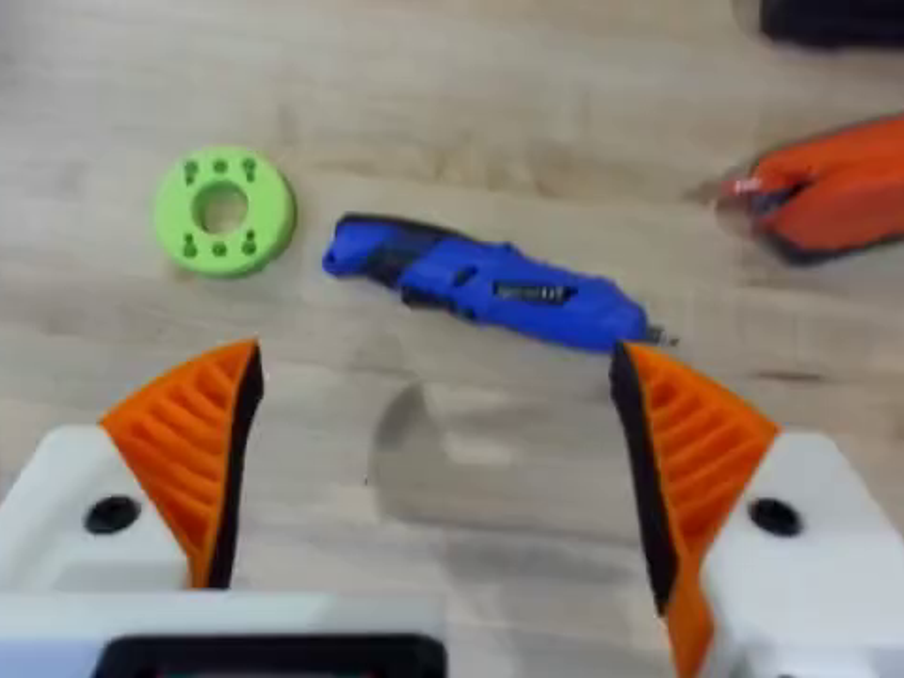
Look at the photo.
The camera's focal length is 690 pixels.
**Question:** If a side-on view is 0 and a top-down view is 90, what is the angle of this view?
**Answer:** 82°

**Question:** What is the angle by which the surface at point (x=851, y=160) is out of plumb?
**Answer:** 63°

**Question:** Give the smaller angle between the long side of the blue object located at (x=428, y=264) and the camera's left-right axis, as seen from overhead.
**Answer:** 15°

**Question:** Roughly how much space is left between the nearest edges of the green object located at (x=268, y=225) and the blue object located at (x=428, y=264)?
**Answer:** 3.1 centimetres

